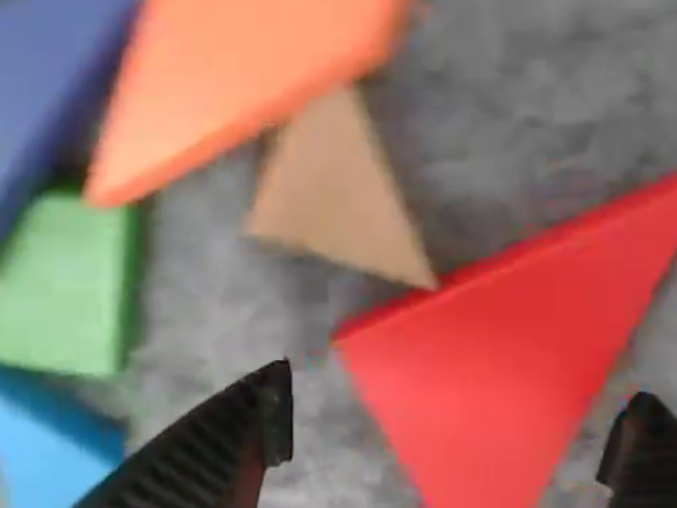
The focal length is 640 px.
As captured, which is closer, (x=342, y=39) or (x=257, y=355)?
(x=342, y=39)

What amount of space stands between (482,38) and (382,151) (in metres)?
0.02

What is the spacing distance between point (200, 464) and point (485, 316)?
53 mm

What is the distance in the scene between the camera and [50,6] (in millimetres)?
98

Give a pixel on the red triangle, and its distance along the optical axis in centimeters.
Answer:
(521, 352), 11.4 centimeters

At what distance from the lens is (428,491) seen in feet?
0.41

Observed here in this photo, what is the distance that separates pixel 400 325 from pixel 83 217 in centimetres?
5.7

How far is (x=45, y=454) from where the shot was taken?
126 millimetres

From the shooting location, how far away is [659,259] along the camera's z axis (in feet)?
0.35

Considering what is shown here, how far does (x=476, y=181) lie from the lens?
11.4cm

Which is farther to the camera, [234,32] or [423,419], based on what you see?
[423,419]

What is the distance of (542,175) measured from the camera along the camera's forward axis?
0.11 m

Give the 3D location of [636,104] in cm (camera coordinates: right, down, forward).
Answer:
(4.9, -2.5, 10.8)

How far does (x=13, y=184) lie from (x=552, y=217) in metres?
0.09

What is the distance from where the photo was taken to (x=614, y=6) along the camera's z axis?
10.4cm

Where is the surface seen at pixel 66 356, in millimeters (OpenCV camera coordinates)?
(-50, 19, 118)

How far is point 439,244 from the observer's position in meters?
0.12

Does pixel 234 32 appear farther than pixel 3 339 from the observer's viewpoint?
No
